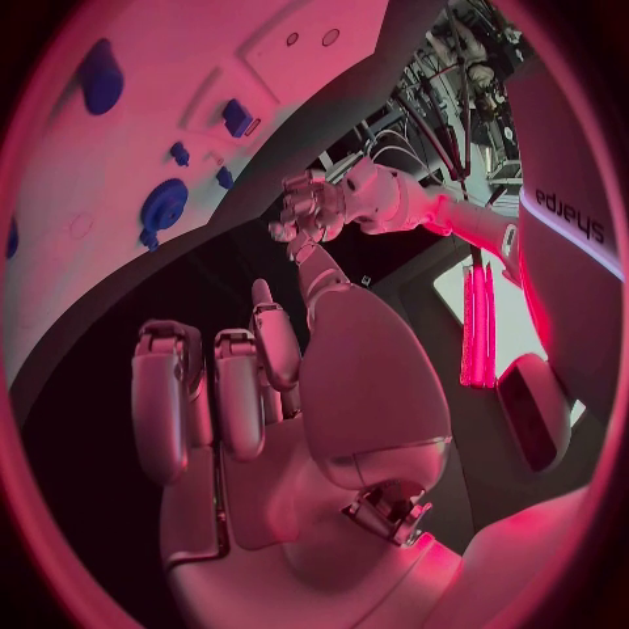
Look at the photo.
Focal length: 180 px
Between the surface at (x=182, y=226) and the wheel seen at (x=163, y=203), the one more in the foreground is the wheel seen at (x=163, y=203).
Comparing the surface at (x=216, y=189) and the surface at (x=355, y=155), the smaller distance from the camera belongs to the surface at (x=216, y=189).
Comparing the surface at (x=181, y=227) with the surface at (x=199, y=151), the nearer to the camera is the surface at (x=199, y=151).
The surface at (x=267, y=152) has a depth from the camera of 27.0 cm.
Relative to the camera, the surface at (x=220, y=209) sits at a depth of 32.8 cm.
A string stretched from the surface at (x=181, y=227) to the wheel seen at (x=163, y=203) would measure 11.1 cm.
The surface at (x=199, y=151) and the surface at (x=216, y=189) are 10.6 cm apart.
